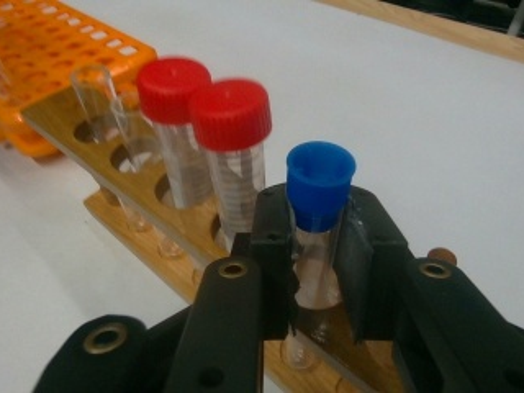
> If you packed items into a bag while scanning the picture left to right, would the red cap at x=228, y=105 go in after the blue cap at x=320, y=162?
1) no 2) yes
1)
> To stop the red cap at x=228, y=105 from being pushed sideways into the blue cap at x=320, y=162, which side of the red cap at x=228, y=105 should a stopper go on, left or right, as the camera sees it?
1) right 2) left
1)
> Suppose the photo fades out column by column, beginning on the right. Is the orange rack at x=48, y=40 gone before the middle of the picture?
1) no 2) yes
1)
